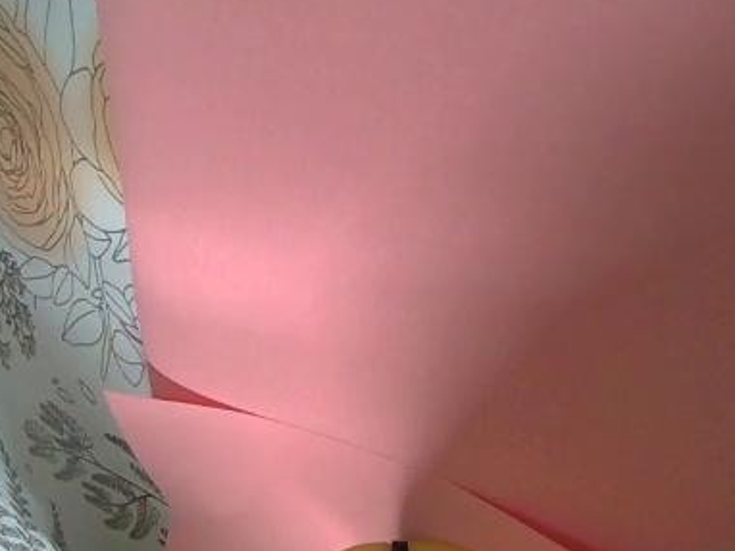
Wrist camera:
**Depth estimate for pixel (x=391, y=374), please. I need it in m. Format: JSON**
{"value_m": 0.085}

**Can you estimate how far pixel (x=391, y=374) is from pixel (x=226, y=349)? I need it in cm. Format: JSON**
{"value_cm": 2.9}

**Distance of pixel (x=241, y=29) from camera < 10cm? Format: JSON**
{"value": true}

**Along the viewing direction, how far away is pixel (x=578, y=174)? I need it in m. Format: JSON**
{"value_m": 0.063}

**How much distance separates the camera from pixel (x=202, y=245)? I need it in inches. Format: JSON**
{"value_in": 3.9}

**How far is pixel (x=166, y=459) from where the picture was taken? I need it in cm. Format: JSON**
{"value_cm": 12.2}

